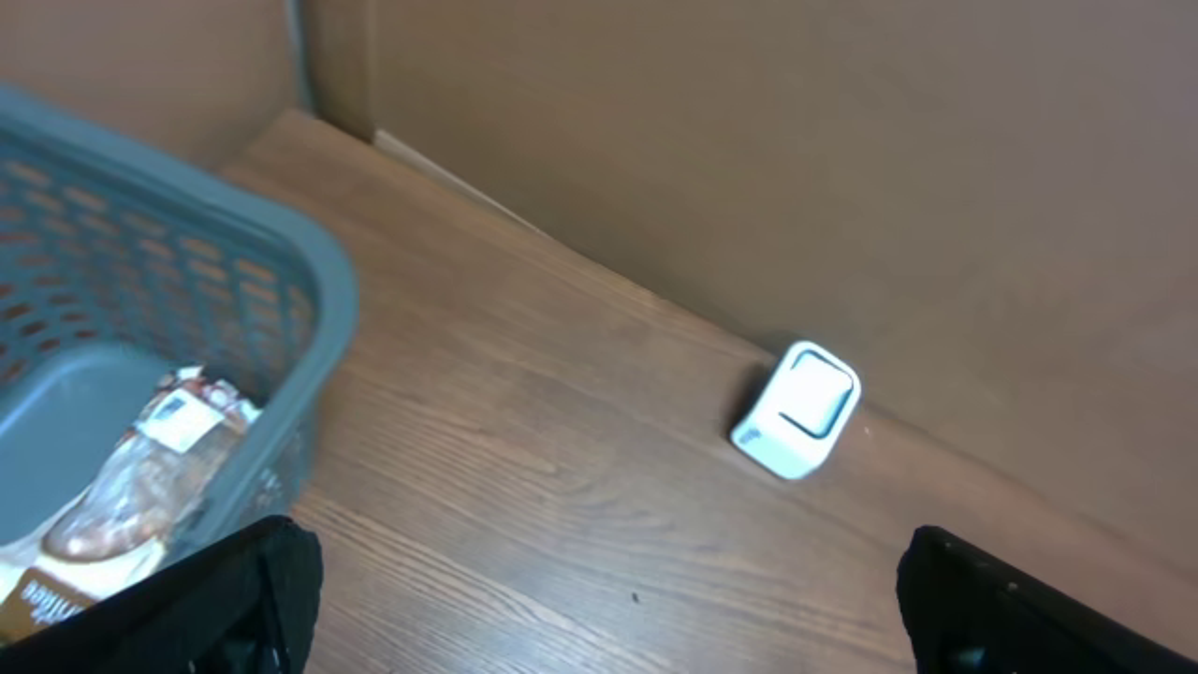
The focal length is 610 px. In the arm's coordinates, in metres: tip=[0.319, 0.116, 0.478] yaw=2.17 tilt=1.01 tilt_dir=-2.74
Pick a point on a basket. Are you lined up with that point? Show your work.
Basket: pixel (169, 274)
Where the gripper would land, going straight down: (415, 660)
Error right in the picture ~ -0.201 m
Error up in the picture ~ 0.214 m
Picture right, in the arm's axes = (cos(yaw), sin(yaw)) = (cos(2.17), sin(2.17)) = (-0.564, 0.826)
Picture up, in the arm's axes = (-sin(yaw), cos(yaw)) = (-0.826, -0.564)
Move = error right * picture right + error up * picture up = -0.201 * (-0.564, 0.826) + 0.214 * (-0.826, -0.564) = (-0.063, -0.287) m
Goal = tip + move = (0.319, 0.116) + (-0.063, -0.287) = (0.256, -0.171) m
Length of the move = sqrt((-0.063)**2 + (-0.287)**2) = 0.294 m
Lined up (within 0.02 m)? 0.294 >= 0.02, so no
